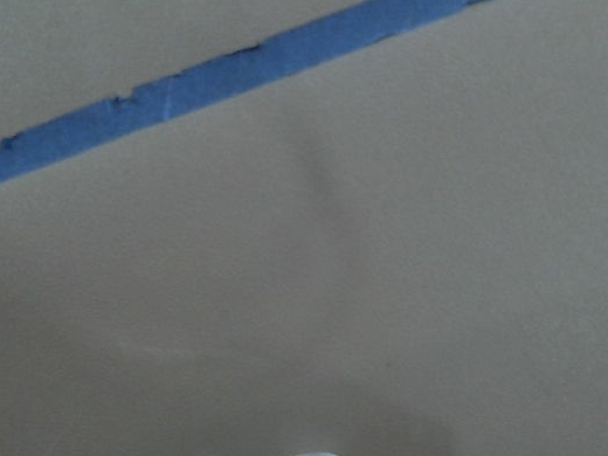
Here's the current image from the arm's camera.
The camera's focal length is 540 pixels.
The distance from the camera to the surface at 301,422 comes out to 14.3 centimetres.
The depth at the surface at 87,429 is 14.2 centimetres.
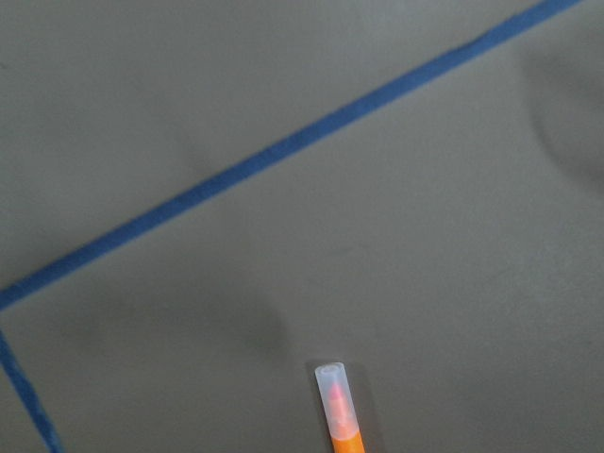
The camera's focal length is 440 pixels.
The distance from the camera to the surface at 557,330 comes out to 23.7 centimetres.
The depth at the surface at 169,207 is 23.6 centimetres.
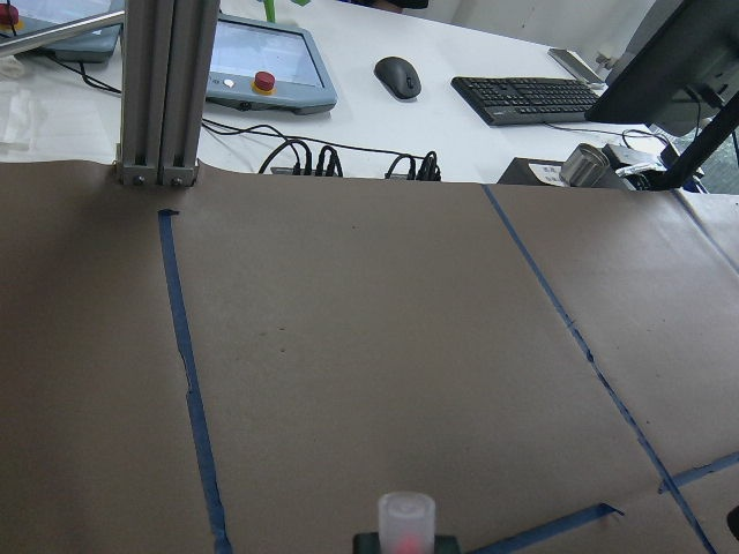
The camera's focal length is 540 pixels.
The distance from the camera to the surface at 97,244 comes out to 43.6 centimetres.
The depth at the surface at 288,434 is 39.2 centimetres.
